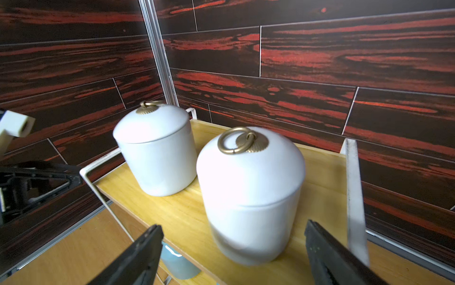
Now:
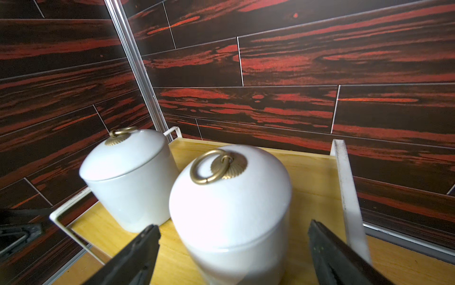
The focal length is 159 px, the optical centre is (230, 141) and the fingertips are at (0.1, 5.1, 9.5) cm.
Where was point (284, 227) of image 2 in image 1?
[294, 203]
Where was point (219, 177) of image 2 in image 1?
[244, 150]
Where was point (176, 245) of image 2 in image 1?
[189, 211]
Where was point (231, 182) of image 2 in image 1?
[254, 155]
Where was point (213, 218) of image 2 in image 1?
[235, 183]
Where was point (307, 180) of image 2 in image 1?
[314, 172]
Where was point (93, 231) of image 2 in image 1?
[115, 190]
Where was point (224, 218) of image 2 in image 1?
[246, 184]
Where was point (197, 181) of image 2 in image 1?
[224, 150]
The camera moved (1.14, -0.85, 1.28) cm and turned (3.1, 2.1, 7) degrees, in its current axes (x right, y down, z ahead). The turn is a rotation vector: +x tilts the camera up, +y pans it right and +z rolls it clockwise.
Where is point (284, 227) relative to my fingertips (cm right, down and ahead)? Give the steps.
Same point in image 1: (294, 203)
Lens distortion: small
With the camera's turn undone = (294, 203) rotated by (-3.1, -2.1, -7) degrees = (296, 204)
Parallax in y = 204 − 227 = -23 px
Pixels from centre = 204 − 141 = 63 px
Depth = (focal length × move down − pixels from centre × move ahead) ÷ parallax = (159 × (-0.85) − 63 × 1.28) ÷ (-23) = (-135.15 − 80.64) ÷ (-23) = -215.79 ÷ (-23) = 9.4 cm
Right of the camera ≈ 3.2 cm
Down from the camera ≈ 4.7 cm
Offset = (right, down, depth) − fingertips = (3.2, 4.7, 9.4) − (0.1, 5.1, 9.5) = (3.1, -0.4, -0.1) cm
Between the fingers? maybe
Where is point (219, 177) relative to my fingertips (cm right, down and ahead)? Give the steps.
Same point in image 1: (244, 150)
Lens distortion: small, but non-square pixels can throw off triangulation
Depth ≈ 8.8 cm
Right of the camera = (x − centre x) × depth ÷ focal length = (219 − 230) × 8.8 ÷ 159 = -0.6 cm
Down from the camera = (y − centre y) × depth ÷ focal length = (177 − 141) × 8.8 ÷ 159 = 2.0 cm
Offset = (right, down, depth) − fingertips = (-0.6, 2.0, 8.8) − (0.1, 5.1, 9.5) = (-0.7, -3.1, -0.7) cm
Between the fingers? no
